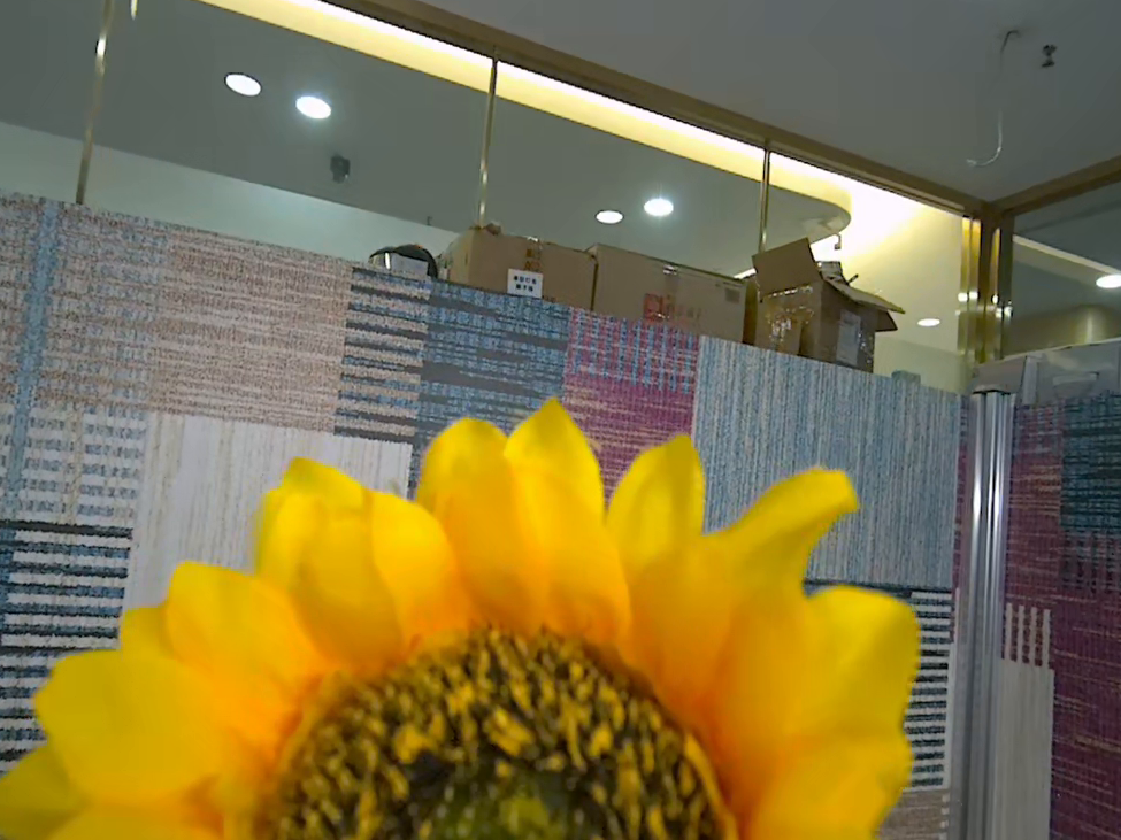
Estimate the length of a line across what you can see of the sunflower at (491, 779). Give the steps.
Physical span ≈ 8.8 cm
Edge pixels: (1, 779), (906, 779)
Apparent span = 906 - 1 = 905 px
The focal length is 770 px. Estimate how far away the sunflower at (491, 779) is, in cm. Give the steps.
Distance from the camera = focal length * physical span / apparent span = 770 * 8.8 / 905 = 7.5 cm
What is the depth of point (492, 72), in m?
2.304
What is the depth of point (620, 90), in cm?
242.0
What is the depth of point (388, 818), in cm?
7.6
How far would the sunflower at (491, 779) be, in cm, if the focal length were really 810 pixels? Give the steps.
Distance from the camera = focal length * physical span / apparent span = 810 * 8.8 / 905 = 7.9 cm
